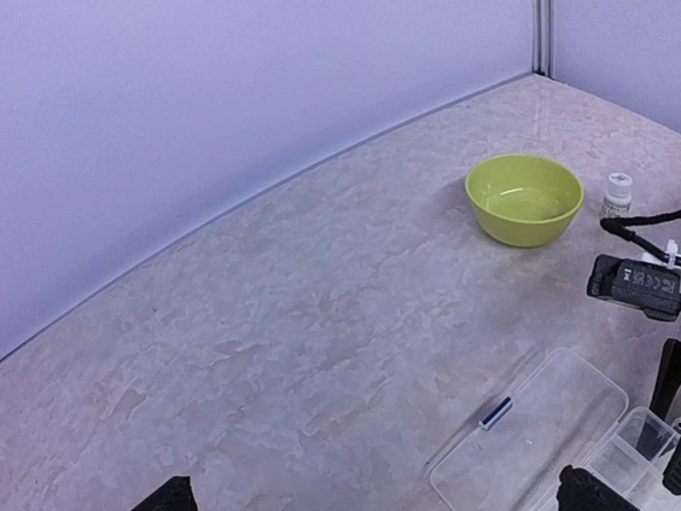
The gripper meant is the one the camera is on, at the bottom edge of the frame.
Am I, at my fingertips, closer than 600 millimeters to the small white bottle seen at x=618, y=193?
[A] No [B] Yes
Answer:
B
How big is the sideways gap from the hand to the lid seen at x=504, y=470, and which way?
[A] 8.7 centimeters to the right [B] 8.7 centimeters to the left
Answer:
A
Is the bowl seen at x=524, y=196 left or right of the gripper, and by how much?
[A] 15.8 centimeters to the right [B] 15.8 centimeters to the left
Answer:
A
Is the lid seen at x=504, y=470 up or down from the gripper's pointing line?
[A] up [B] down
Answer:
B
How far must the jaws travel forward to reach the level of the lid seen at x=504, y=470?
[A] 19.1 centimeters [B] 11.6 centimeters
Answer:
B
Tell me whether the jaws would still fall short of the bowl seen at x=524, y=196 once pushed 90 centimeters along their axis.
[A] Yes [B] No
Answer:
B
